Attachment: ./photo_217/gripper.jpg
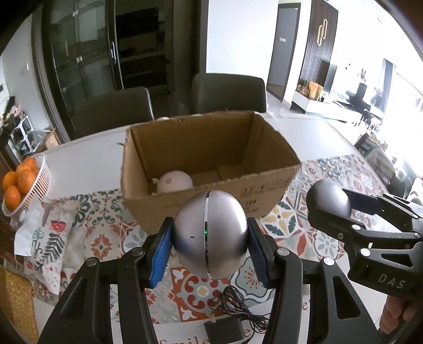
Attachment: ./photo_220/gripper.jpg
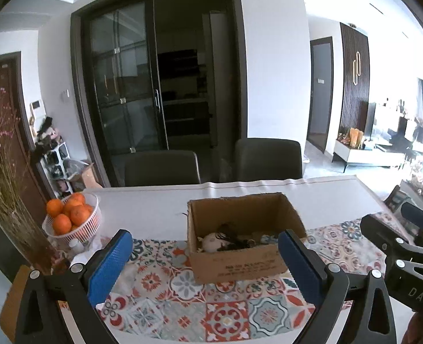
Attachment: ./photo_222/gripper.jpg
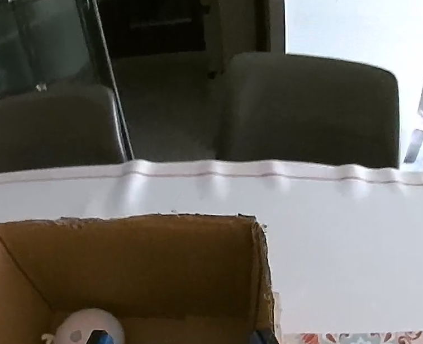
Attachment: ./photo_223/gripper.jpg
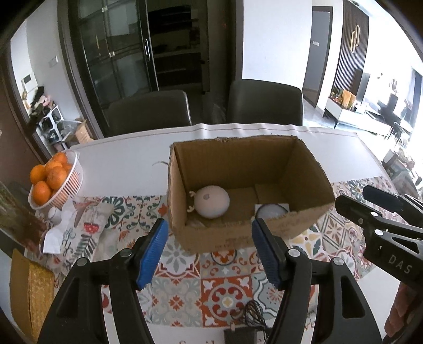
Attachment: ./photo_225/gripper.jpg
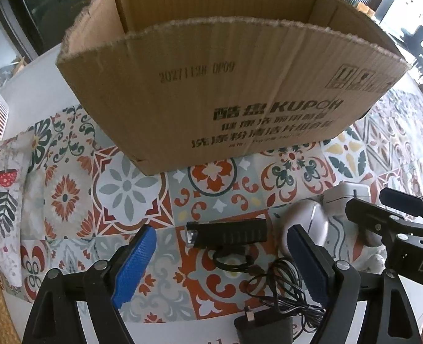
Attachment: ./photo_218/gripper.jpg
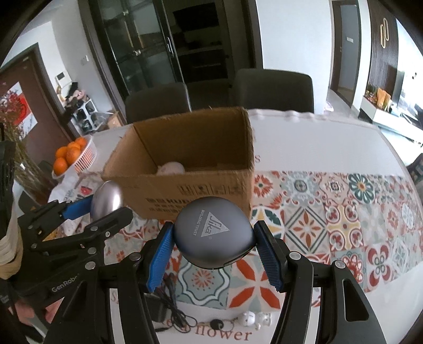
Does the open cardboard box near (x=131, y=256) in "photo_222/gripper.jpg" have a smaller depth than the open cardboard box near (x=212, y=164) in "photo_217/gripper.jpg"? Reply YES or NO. YES
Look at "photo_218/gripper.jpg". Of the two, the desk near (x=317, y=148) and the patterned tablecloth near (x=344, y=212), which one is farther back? desk
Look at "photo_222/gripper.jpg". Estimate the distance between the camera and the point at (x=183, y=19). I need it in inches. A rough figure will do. 117
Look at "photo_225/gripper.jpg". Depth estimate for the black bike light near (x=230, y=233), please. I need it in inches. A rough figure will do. 6
